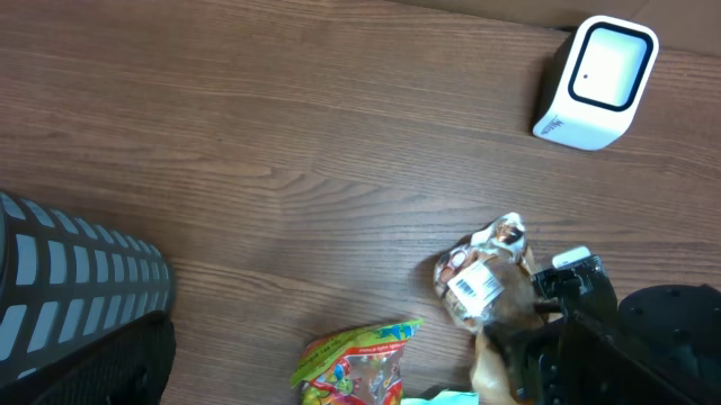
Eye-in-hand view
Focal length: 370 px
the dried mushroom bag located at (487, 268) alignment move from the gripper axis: Right: 131 mm, down: 157 mm
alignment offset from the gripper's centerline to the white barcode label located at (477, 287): Right: 119 mm, down: 171 mm
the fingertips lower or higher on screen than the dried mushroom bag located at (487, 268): Lower
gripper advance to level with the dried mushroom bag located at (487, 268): 244 mm
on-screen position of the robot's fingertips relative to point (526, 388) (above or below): Above
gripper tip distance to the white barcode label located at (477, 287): 310 mm
